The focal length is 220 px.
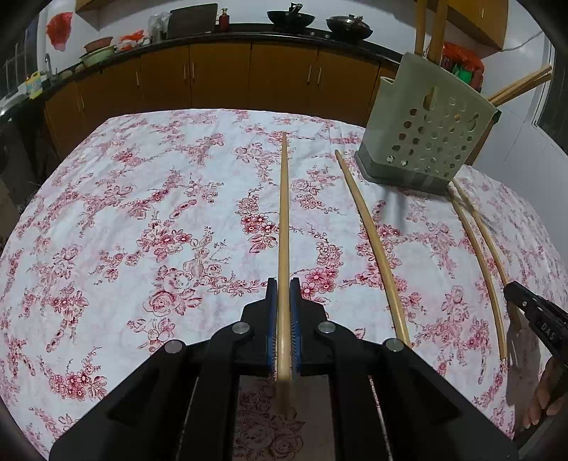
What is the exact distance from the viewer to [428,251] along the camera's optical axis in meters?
0.166

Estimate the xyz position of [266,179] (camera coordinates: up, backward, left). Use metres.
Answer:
(0.046, -0.197, 0.016)

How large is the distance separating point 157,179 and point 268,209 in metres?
0.114

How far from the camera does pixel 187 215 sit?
0.521ft

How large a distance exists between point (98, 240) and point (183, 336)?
0.362 ft

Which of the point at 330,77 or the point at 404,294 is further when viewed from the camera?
the point at 330,77

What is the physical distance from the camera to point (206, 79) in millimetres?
1051

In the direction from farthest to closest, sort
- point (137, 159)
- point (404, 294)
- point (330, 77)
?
point (330, 77), point (137, 159), point (404, 294)

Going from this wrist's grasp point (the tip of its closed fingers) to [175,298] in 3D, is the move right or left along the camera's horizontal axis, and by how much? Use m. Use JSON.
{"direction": "left", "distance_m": 0.065}

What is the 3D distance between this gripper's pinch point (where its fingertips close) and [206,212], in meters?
0.084

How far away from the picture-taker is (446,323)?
0.404 ft

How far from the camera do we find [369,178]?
0.720 ft

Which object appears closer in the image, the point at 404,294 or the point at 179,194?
the point at 404,294

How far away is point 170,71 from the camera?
0.972 m

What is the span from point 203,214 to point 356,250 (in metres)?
0.120

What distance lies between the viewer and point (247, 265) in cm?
14.0

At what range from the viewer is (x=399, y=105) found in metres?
0.151

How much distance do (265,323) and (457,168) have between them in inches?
10.87

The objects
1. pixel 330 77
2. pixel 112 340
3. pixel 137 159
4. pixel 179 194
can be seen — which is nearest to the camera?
pixel 112 340

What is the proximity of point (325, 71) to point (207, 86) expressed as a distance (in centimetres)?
72.2

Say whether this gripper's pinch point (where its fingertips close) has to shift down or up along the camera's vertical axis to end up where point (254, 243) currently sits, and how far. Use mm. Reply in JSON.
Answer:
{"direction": "up", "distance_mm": 26}

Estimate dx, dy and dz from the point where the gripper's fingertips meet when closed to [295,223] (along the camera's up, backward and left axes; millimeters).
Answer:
(40, -37, -9)

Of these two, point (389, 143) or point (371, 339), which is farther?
point (389, 143)

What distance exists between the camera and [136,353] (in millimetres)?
91

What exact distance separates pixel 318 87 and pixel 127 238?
52.60 inches

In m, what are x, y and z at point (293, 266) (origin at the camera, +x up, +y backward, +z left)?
(-0.024, -0.143, -0.007)

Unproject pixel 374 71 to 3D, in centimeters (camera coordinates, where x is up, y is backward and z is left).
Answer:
(95.3, -97.5, -54.9)
